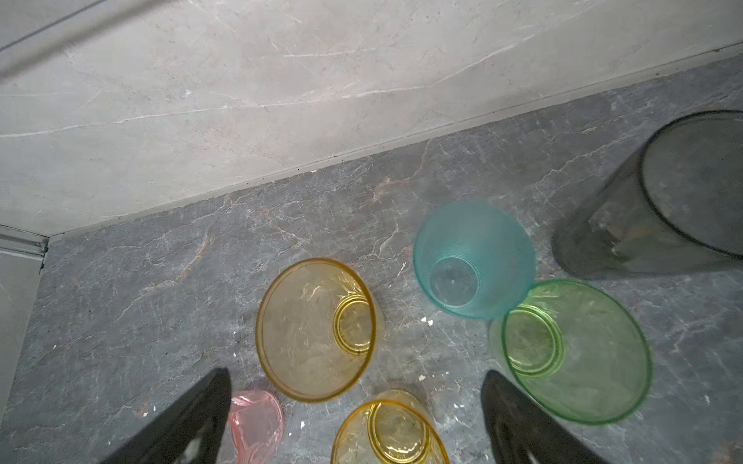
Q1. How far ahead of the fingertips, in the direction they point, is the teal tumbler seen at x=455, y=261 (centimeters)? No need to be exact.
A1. 18 centimeters

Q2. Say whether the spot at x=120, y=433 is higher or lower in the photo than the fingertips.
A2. lower

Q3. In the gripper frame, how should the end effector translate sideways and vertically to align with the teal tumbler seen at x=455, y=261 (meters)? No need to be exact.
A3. 0.11 meters right, 0.07 meters down

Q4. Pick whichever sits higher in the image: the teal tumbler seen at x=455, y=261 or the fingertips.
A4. the teal tumbler seen at x=455, y=261

